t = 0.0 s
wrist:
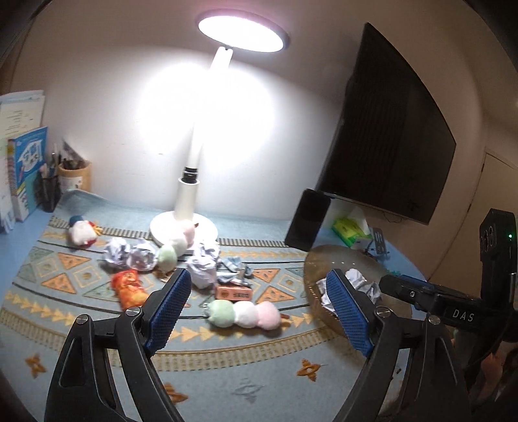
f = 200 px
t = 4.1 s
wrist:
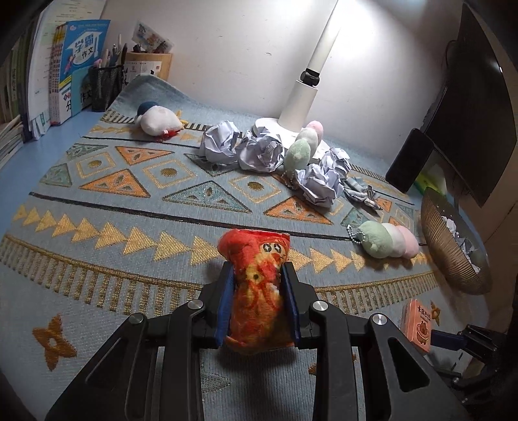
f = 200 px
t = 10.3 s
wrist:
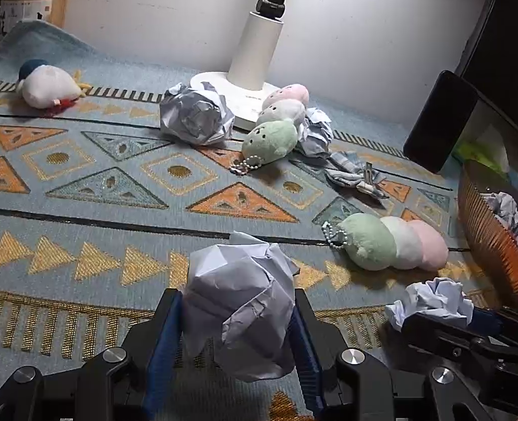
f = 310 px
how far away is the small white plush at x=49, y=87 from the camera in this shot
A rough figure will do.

214 mm

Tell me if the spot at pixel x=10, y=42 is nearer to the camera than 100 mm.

No

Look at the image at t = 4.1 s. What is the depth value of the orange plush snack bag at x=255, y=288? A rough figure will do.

96 mm

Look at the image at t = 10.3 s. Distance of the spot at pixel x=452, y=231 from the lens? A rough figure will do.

323 mm

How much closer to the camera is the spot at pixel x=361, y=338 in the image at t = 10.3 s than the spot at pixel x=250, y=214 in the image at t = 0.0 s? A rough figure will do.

403 mm

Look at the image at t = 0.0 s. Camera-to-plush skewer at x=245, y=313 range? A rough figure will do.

262 mm

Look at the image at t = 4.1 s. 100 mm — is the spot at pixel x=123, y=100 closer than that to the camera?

No

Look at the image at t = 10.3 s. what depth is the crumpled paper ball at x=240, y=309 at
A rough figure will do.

96 mm

